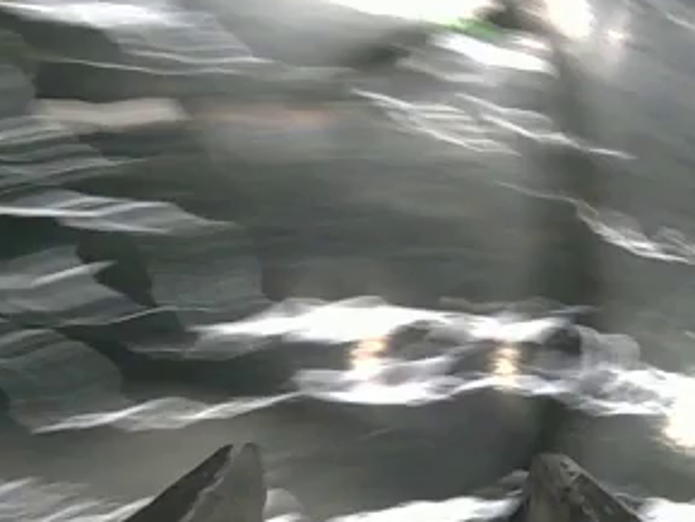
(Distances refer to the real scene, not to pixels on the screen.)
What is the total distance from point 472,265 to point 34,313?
10.2 centimetres

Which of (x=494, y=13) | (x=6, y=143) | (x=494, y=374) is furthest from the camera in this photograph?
(x=494, y=374)

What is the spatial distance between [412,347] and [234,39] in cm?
8.3

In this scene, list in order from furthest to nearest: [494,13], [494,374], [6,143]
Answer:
[494,374], [494,13], [6,143]

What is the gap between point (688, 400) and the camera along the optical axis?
25.9 centimetres

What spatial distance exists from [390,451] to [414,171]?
0.232ft

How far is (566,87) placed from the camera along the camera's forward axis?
228mm

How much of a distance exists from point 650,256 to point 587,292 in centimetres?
2.0

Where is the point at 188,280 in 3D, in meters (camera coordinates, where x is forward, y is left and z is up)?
(0.214, 0.035, -0.005)

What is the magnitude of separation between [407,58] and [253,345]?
0.07m

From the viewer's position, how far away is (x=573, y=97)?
229mm

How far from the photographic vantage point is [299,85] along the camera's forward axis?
0.692 feet

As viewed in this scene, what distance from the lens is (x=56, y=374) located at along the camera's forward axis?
0.21 metres

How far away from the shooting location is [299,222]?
0.714 ft

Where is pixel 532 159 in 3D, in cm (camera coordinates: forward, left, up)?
(23.0, -4.5, 2.4)

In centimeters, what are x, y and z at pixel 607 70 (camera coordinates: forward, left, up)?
(23.0, -6.3, 4.6)

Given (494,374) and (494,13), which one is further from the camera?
(494,374)

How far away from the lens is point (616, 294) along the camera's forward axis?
0.803 feet

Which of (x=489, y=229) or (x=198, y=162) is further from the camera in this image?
(x=489, y=229)

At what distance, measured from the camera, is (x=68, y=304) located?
0.21 metres

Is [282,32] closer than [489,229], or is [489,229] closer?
[282,32]

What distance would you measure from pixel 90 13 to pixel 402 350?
10.3cm

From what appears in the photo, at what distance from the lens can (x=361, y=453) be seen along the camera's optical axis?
235mm
